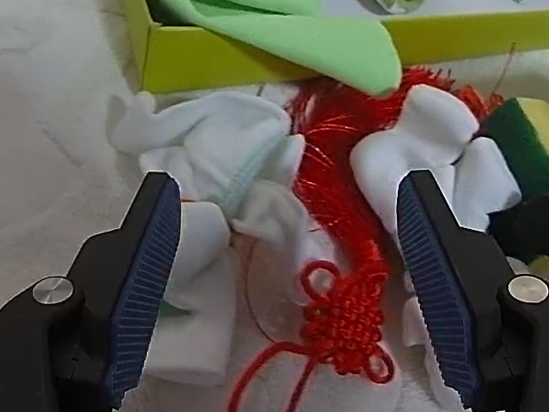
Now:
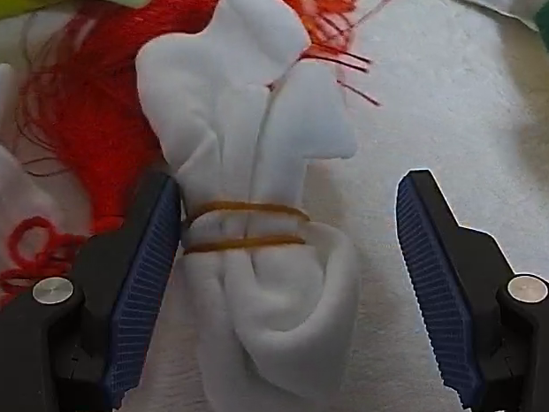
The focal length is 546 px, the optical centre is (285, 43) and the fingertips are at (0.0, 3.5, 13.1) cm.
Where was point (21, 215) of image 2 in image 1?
[306, 259]
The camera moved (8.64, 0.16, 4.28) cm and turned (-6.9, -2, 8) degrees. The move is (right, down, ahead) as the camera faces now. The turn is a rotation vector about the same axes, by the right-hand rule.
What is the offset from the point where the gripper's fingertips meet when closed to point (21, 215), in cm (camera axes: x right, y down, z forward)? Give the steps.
In image 1: (306, 259)
Lens distortion: too large to triangulate
Depth ≈ 12.1 cm
Right of the camera ≈ -6.6 cm
Down from the camera ≈ 4.3 cm
From the fingertips = (right, down, depth) - fingertips = (-6.6, 4.3, 12.1) - (0.0, 3.5, 13.1) = (-6.6, 0.8, -1.0) cm
Would the fingertips close on that exact spot? no
